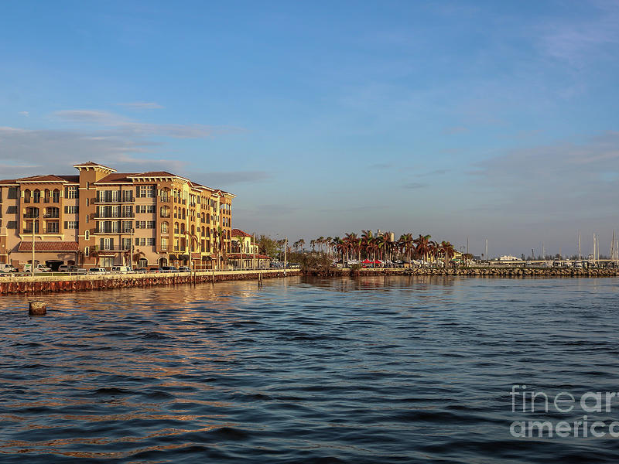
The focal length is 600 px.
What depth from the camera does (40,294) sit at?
7177 cm

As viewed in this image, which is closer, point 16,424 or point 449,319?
point 16,424

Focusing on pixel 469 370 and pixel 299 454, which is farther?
pixel 469 370

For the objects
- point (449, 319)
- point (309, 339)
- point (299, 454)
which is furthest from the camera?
point (449, 319)

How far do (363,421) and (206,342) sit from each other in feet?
56.4

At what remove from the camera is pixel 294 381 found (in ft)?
74.1

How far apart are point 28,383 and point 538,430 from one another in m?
17.5

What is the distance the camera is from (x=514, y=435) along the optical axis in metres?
15.9

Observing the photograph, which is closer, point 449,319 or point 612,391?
point 612,391

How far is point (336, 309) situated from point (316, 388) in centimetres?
3499

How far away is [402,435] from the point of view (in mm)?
15928

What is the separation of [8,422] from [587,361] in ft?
76.6

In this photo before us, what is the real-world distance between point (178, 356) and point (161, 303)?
33.7m

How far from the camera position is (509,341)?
1323 inches

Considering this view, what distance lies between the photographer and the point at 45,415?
57.6 ft

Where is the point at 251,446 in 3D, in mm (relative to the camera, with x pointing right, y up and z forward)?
(-1459, -5365, 14908)

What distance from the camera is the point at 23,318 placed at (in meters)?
44.4

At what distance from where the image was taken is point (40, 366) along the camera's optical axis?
25037 mm

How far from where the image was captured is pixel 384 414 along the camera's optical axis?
18.0 m

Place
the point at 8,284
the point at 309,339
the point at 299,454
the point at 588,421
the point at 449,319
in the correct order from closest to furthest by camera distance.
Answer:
the point at 299,454
the point at 588,421
the point at 309,339
the point at 449,319
the point at 8,284

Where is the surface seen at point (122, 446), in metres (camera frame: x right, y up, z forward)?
(-4.63, -5.33, 14.78)

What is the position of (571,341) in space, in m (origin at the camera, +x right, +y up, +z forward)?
(14.64, -6.13, 33.54)

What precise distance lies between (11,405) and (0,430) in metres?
2.75
